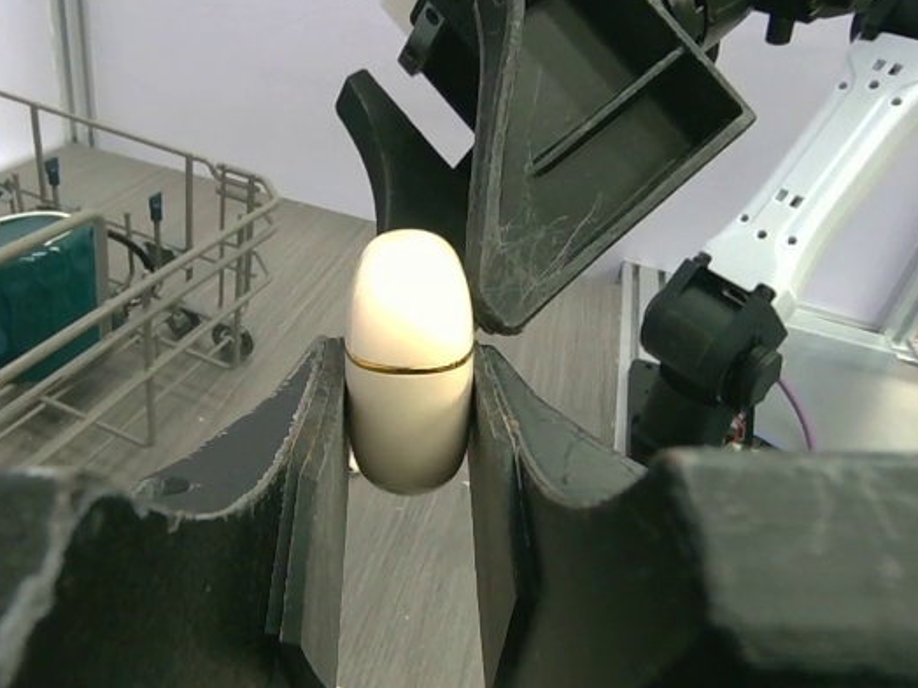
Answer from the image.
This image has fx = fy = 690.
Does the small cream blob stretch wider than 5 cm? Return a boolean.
false
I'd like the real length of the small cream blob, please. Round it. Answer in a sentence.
Tip to tip, the small cream blob measures about 5 cm.
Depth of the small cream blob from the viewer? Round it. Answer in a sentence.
The small cream blob is at a depth of 12 cm.
